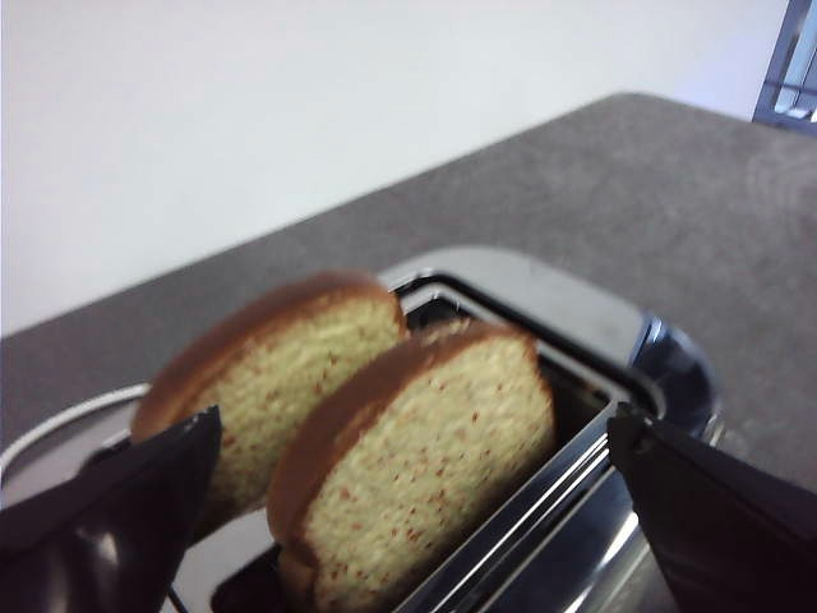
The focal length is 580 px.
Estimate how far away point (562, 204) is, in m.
0.704
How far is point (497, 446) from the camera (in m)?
0.192
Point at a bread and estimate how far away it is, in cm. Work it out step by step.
Location: (424, 441)
Edge pixels: (281, 576), (532, 340)
Apparent size = sqrt((532 - 281)**2 + (576 - 340)**2) = 345 px
Actual size ~ 10.4 cm
Distance = focal length * actual size / apparent size = 580 * 10.4 / 345 = 17.5 cm
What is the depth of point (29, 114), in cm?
47.0
